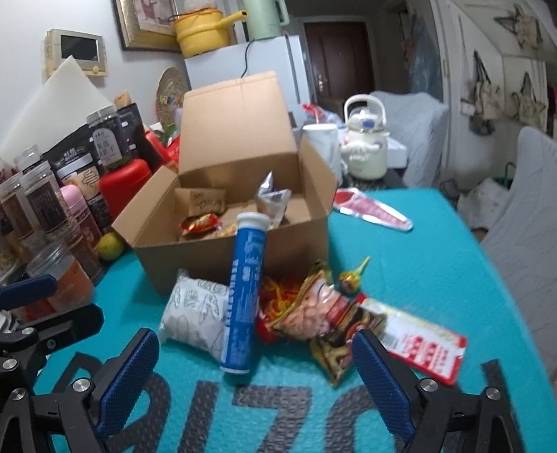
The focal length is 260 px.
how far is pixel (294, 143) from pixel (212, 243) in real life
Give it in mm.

roughly 282 millimeters

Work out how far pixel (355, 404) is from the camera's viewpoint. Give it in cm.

roughly 17.2 centimeters

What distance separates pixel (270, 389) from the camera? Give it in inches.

roughly 7.6 inches

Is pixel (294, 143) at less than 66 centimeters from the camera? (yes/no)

yes

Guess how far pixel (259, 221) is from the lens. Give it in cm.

roughly 23.6 centimeters

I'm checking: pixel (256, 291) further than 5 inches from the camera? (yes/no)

yes

